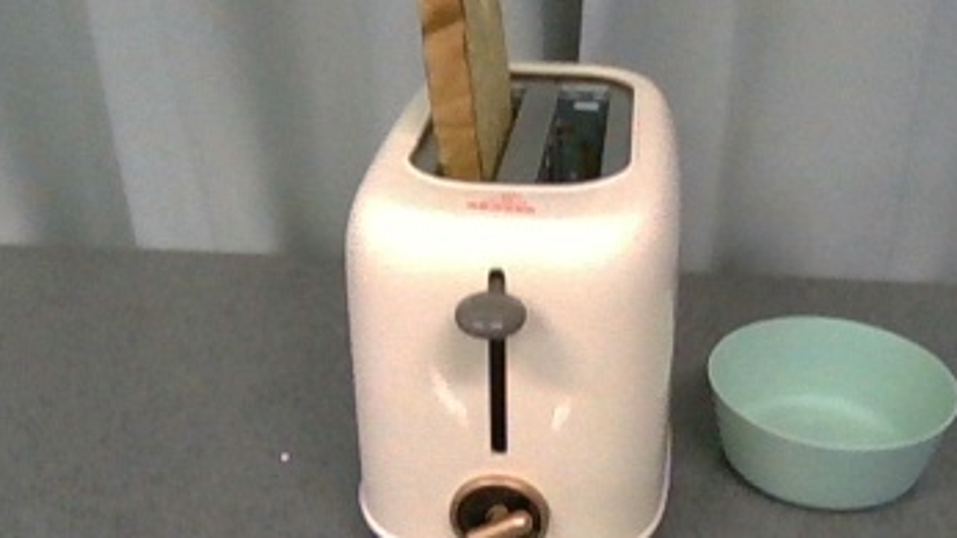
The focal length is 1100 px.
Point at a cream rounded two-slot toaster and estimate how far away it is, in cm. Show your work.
Position in the image: (514, 296)
Edges: (351, 317), (671, 317)
Size in the image = 671 - 351 = 320 px
Real size ≈ 11.9 cm
Depth = focal length · real size / size in the image = 1100 · 11.9 / 320 = 40.9 cm
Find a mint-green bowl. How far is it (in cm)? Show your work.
Position in the image: (837, 412)
Edges: (718, 413), (955, 413)
Size in the image = 955 - 718 = 237 px
Real size ≈ 11.2 cm
Depth = focal length · real size / size in the image = 1100 · 11.2 / 237 = 52.0 cm
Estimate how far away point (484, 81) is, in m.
0.45
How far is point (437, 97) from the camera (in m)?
0.43
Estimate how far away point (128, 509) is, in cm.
50.0
